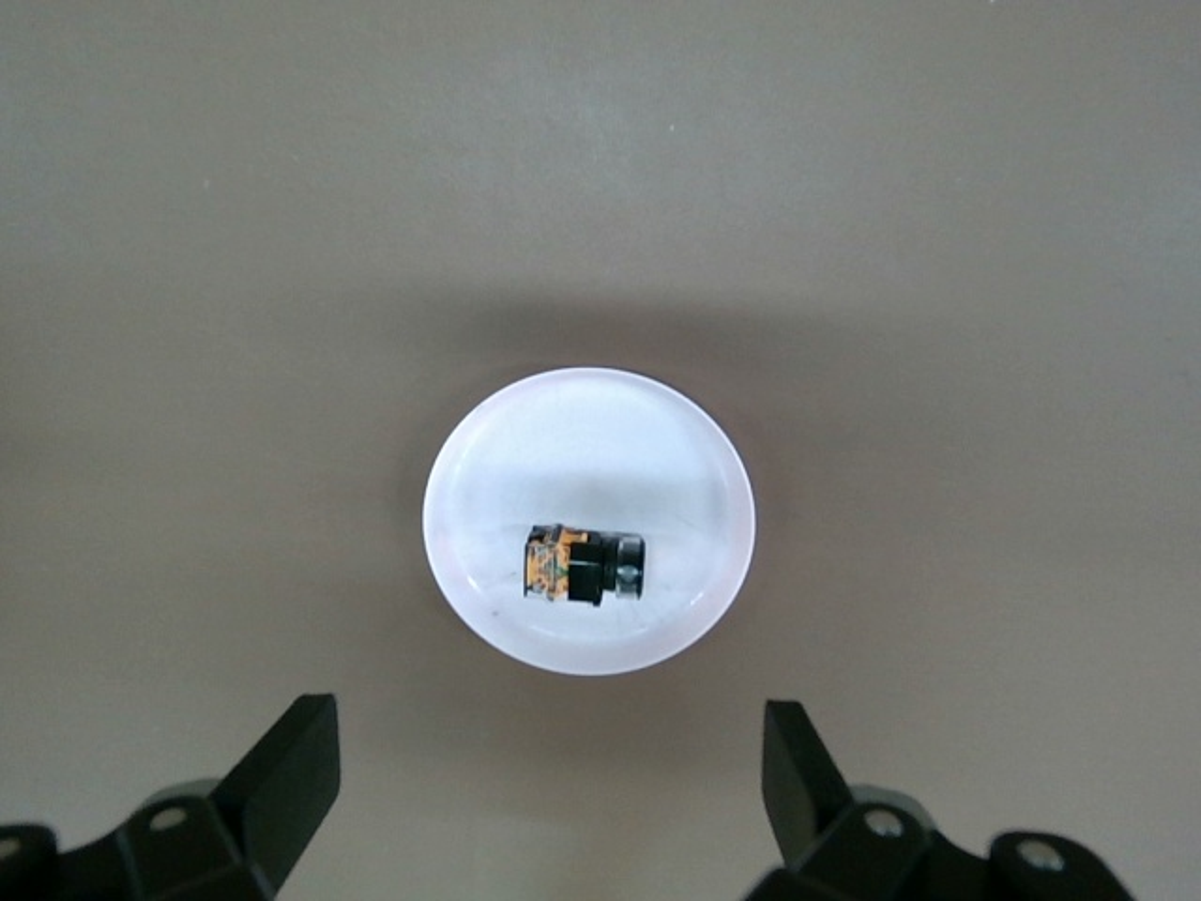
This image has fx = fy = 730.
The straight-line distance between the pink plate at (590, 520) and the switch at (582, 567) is 3.3 cm.
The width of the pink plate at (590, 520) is 18.4 cm.
